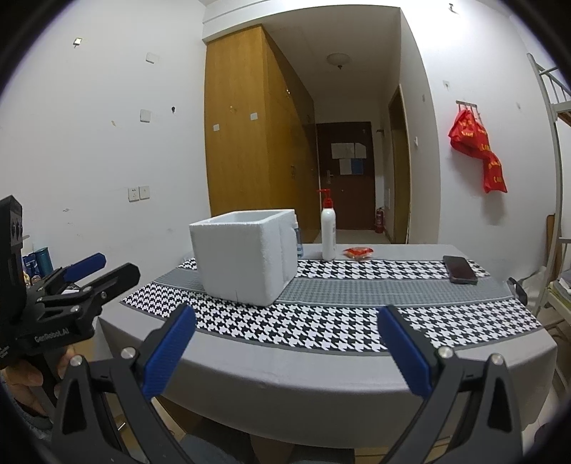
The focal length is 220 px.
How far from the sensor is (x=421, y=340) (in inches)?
2.83

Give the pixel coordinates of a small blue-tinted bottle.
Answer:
(299, 243)

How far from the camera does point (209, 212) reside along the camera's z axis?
1.87 meters

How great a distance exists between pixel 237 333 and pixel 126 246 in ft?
3.73

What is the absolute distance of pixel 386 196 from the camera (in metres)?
3.42

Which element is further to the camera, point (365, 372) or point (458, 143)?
point (458, 143)

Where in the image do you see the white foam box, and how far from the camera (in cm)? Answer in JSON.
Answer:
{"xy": [243, 261], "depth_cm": 38.9}

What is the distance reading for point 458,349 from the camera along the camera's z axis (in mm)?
216

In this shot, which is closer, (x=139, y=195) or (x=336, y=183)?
(x=139, y=195)

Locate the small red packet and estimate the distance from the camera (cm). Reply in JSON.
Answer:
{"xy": [359, 252], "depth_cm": 59.8}

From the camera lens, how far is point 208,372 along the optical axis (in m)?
0.26

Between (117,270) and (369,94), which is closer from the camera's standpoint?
(117,270)

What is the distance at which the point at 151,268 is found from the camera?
124.3 centimetres

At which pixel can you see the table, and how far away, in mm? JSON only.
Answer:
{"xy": [321, 386], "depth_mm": 219}

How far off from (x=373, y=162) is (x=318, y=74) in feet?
6.20

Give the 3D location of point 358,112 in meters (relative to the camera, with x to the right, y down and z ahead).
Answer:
(1.361, -2.436, 3.405)

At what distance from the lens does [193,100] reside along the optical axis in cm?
146.4

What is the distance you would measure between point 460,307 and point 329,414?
1.014ft

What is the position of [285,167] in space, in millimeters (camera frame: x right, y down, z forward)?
(-8, -732, 2044)

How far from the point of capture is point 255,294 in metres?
0.40

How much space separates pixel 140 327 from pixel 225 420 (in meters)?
0.23
